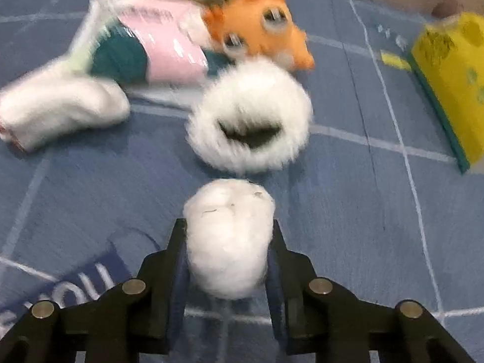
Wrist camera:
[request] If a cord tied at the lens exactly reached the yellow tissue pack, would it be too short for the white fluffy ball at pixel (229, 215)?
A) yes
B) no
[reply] B
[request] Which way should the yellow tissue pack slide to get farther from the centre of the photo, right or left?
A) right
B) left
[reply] A
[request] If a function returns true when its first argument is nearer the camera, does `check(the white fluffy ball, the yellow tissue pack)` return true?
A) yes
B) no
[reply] A
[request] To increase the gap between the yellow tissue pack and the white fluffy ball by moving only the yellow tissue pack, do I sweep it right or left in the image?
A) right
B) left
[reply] A
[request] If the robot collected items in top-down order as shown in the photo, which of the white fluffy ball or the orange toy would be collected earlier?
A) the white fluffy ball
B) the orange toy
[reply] B
